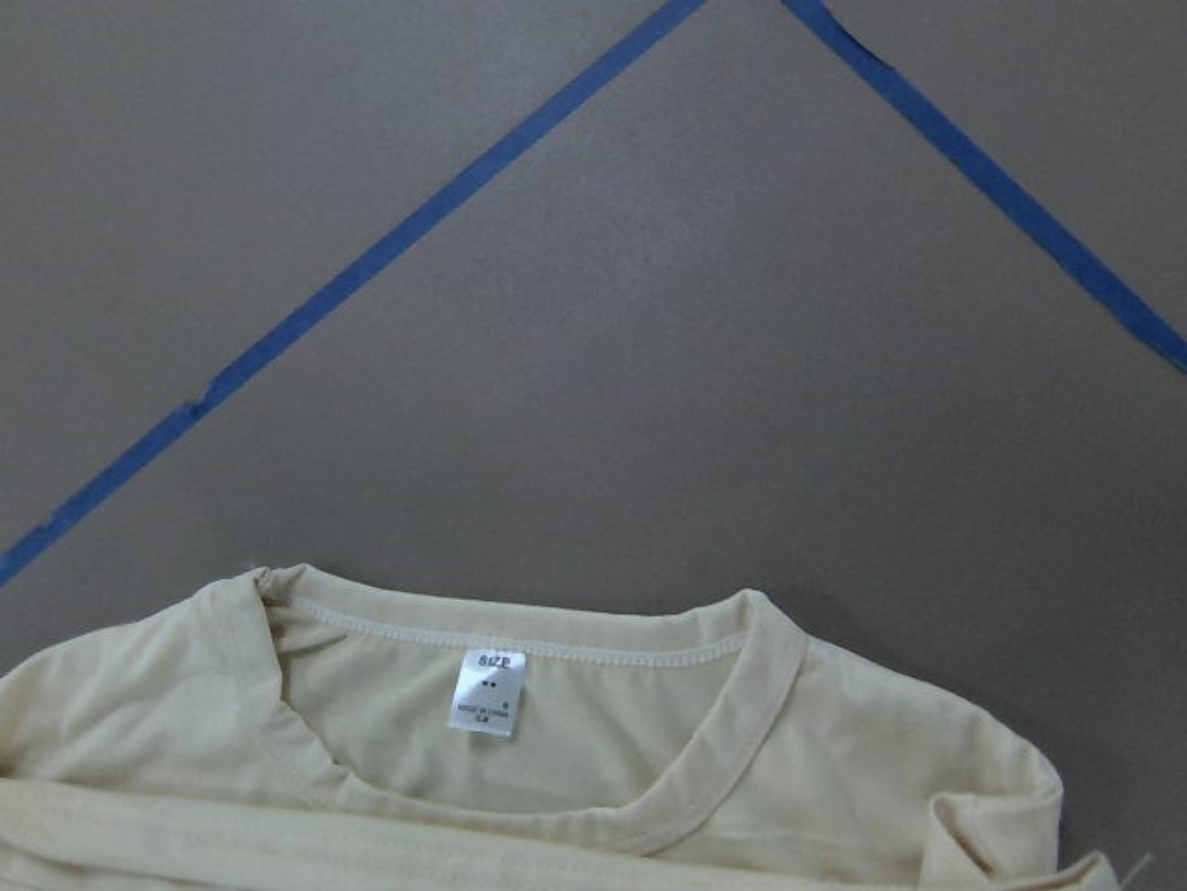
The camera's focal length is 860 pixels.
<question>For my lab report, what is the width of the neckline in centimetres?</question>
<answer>7.0</answer>
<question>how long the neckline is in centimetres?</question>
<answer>17.5</answer>
